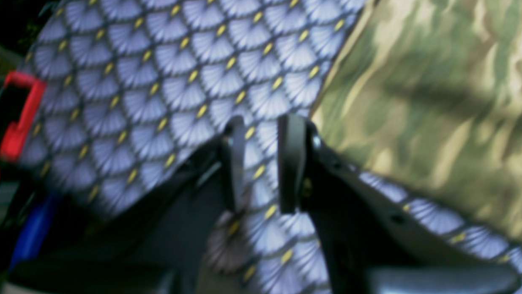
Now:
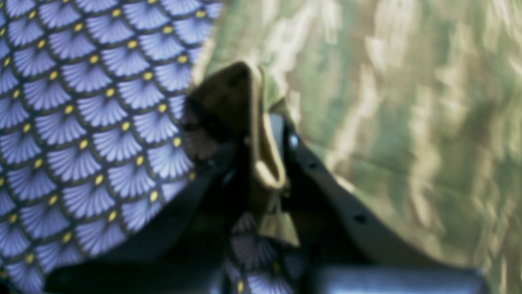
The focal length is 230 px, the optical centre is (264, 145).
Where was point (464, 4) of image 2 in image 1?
out of view
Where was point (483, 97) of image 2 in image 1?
out of view
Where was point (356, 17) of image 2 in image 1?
out of view
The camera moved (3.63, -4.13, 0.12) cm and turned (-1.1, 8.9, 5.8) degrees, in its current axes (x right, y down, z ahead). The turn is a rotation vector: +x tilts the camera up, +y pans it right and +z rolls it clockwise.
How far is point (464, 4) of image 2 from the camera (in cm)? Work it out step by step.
Same point in image 1: out of view, so can't triangulate
Estimated depth ≈ 19.8 cm
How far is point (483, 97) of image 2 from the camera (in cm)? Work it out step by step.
Same point in image 1: out of view, so can't triangulate
Estimated depth ≈ 18.2 cm
